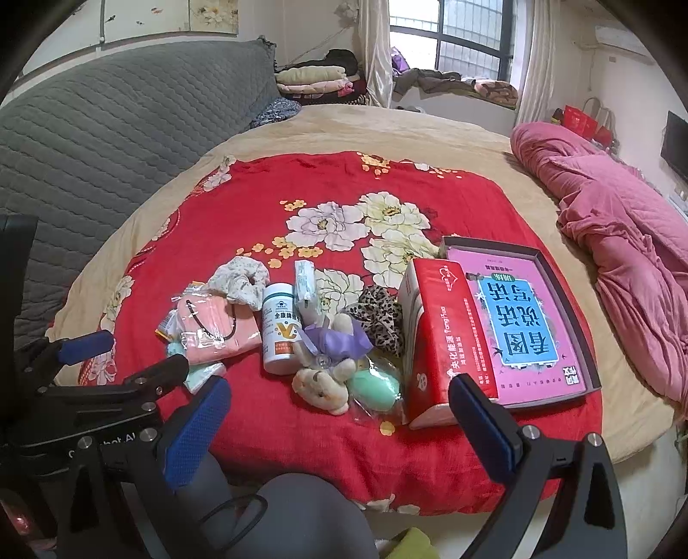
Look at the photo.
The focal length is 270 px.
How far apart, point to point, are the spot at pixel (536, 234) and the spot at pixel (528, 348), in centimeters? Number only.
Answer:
39.8
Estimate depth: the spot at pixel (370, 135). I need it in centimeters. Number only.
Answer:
93.3
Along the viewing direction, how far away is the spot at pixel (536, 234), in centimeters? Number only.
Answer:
52.9
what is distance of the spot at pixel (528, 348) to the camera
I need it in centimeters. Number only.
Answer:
31.0
